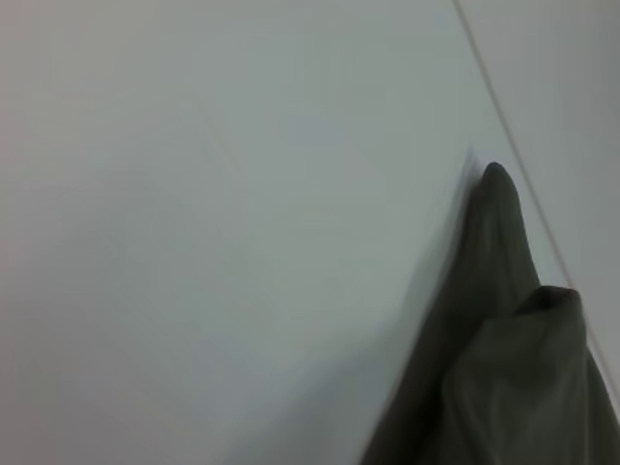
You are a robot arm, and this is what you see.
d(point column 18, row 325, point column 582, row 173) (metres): 0.35
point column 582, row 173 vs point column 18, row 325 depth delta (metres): 0.30
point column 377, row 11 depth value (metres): 0.28
